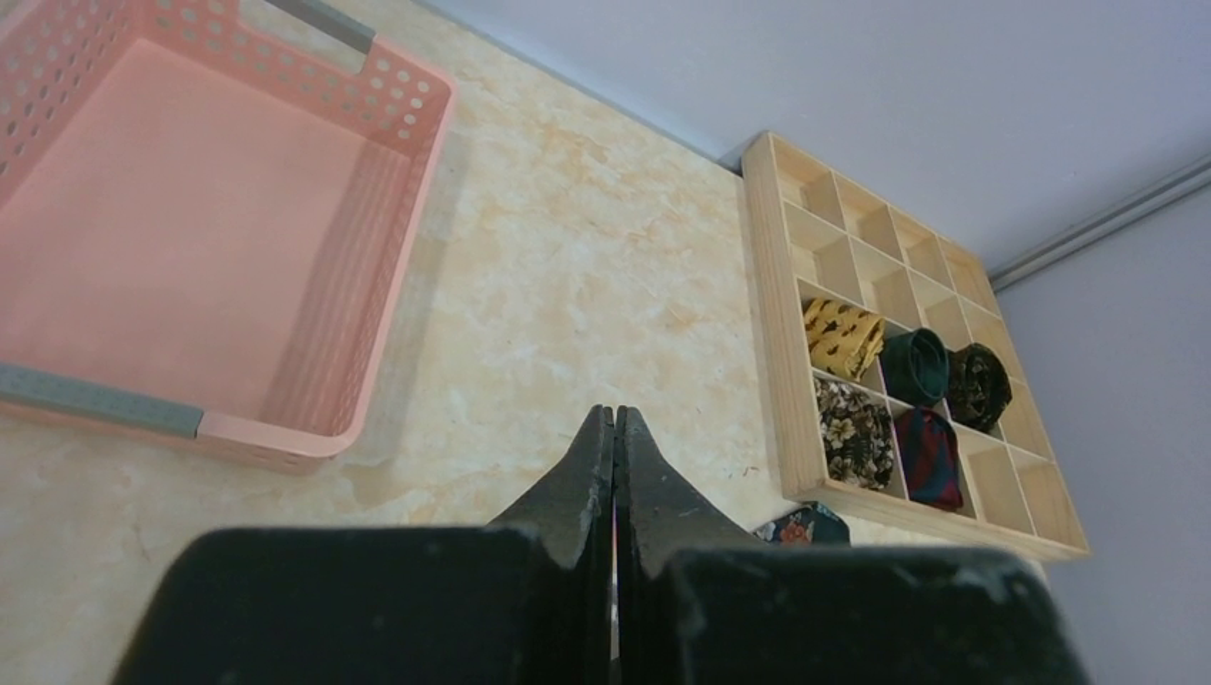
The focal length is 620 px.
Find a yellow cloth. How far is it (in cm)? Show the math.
Position in the image: (843, 327)
Edges: (805, 326), (879, 353)
Span in pixels = sqrt((879 - 805)^2 + (353 - 326)^2) = 79 px
Physical span ≈ 7.9 cm
Depth = focal length * physical span / span in pixels = 620 * 7.9 / 79 = 62.0 cm
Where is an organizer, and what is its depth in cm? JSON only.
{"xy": [843, 249], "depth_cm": 73.6}
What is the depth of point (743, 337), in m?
0.621
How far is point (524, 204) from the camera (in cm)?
54.1
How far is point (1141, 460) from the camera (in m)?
0.741
